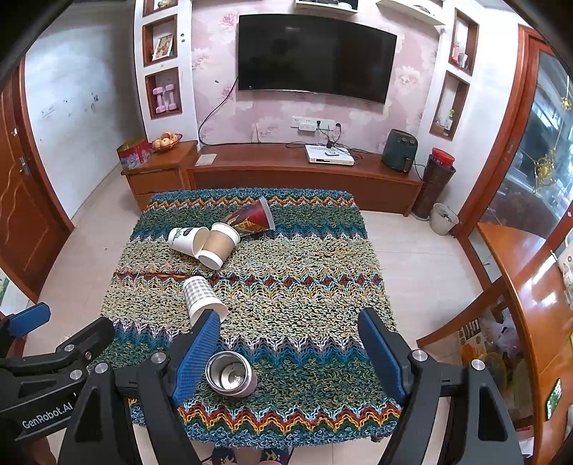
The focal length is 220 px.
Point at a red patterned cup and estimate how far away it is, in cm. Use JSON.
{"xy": [250, 216], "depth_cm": 49.3}
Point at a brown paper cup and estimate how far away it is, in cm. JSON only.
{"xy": [219, 245], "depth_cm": 44.5}
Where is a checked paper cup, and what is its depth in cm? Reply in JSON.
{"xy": [202, 298], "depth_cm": 35.0}
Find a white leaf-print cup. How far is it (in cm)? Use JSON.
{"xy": [188, 240], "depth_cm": 43.8}
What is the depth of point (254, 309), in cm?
41.7
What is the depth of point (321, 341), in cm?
38.4
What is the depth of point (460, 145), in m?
1.343
